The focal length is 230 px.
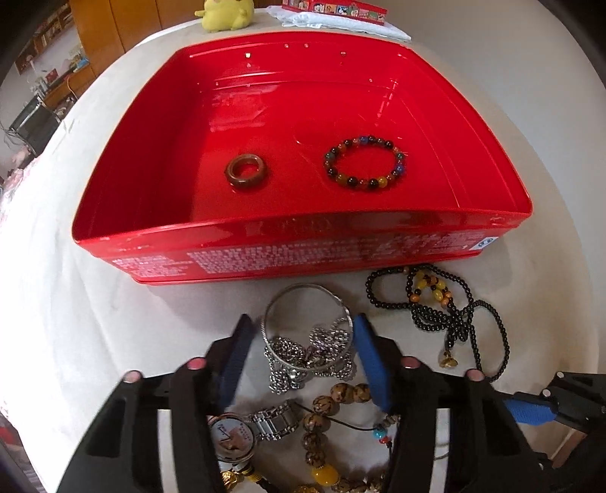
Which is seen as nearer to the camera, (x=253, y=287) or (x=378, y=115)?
(x=253, y=287)

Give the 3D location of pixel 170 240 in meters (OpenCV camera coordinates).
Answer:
(-0.048, -0.007, 0.074)

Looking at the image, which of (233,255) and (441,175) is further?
(441,175)

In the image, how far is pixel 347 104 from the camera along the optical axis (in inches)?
7.78

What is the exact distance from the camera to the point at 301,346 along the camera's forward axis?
117mm

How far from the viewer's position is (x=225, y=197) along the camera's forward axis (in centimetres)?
15.0

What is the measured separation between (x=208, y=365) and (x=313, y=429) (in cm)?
6.7

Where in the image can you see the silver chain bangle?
(308, 334)

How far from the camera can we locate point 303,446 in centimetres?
9.4

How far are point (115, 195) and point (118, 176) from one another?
0.012 meters

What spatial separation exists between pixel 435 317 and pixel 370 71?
261 millimetres

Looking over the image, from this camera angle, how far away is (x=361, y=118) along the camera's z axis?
0.189 m

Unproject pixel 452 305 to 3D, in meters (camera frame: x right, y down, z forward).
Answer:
(0.094, 0.030, 0.123)

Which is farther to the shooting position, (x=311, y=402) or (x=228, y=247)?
(x=311, y=402)

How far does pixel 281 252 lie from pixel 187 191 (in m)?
0.105

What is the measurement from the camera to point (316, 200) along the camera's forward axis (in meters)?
0.151

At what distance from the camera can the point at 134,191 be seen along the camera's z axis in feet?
0.380

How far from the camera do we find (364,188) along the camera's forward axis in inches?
6.18
